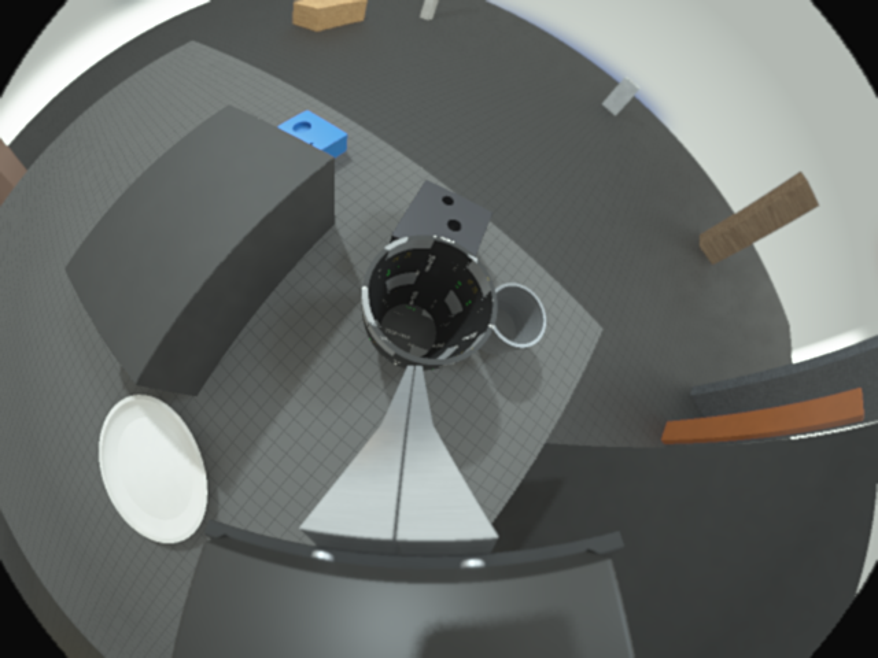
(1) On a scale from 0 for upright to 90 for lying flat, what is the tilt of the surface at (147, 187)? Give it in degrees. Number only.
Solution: 90
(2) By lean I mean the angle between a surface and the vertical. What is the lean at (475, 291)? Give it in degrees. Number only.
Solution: 3
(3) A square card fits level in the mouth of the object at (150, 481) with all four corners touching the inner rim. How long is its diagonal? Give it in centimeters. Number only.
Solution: 13
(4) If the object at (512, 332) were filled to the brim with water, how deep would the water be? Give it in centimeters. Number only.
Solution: 5
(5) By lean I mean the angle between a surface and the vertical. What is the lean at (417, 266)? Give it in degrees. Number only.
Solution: 7
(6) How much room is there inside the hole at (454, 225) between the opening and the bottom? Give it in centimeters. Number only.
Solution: 1
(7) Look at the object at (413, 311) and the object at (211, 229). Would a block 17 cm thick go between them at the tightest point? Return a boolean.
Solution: false
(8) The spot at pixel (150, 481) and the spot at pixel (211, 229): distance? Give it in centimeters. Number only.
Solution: 24
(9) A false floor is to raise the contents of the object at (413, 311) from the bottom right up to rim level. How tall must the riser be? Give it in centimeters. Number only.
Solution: 9
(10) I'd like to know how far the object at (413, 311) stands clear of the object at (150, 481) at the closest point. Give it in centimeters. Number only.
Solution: 18
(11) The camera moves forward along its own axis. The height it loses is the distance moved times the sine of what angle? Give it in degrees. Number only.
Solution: 68
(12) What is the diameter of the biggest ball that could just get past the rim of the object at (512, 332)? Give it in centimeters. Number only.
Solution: 5
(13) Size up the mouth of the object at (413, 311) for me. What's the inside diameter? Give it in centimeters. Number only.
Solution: 9
